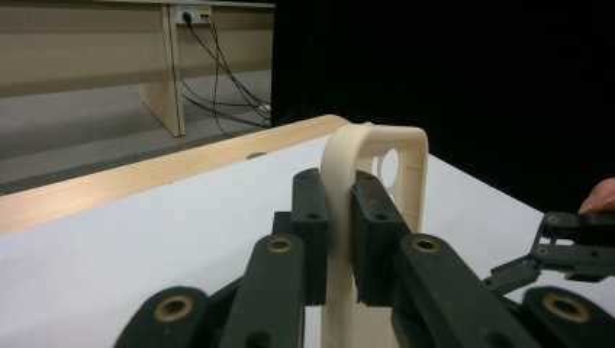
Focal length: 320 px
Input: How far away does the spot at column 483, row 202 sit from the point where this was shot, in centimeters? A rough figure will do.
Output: 45 centimeters
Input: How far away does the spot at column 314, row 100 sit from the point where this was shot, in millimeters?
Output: 1548 millimeters
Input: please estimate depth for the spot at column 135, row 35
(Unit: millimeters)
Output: 1433 millimeters
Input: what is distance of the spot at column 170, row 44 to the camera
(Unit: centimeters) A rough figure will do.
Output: 152 centimeters
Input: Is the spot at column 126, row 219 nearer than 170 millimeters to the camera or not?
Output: No
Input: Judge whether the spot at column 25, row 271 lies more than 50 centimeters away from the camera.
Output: No
